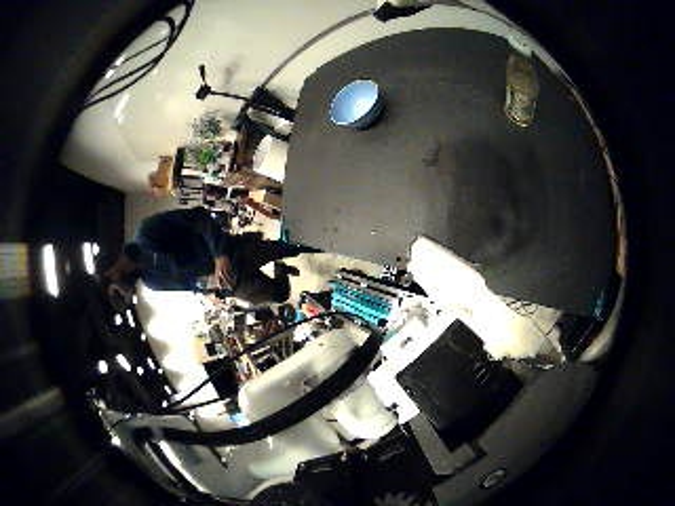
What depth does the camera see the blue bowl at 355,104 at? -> Around 383 mm.
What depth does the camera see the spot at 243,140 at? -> Around 1037 mm.
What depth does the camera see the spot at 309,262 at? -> Around 1905 mm.
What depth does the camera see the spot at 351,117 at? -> Around 404 mm.
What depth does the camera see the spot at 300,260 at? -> Around 2013 mm.
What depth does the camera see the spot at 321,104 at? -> Around 510 mm.
